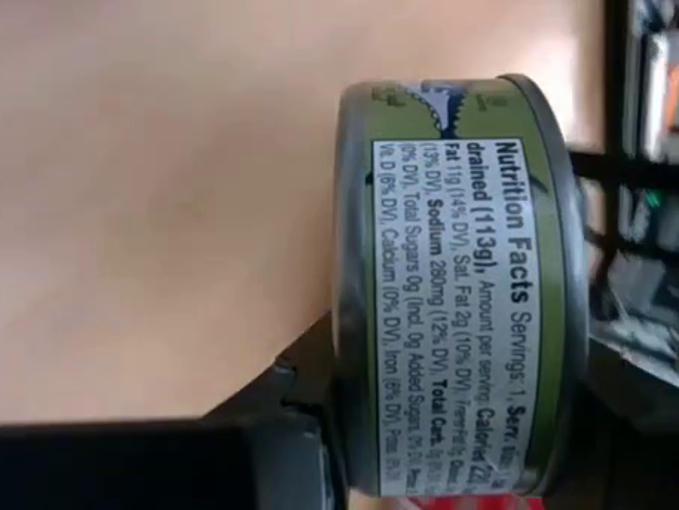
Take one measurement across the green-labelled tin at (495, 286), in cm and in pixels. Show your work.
Physical size ≈ 3.7 cm
Opposite edges: (335, 286), (586, 286)
Apparent size = 586 - 335 = 251 px
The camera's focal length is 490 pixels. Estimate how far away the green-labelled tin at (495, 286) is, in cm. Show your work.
Distance from the camera = focal length * physical size / apparent size = 490 * 3.7 / 251 = 7.2 cm
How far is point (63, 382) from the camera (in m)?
0.136
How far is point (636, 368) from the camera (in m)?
0.071
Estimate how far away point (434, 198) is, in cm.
7.4
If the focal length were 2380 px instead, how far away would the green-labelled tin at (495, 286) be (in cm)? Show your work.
Distance from the camera = focal length * physical size / apparent size = 2380 * 3.7 / 251 = 35.1 cm
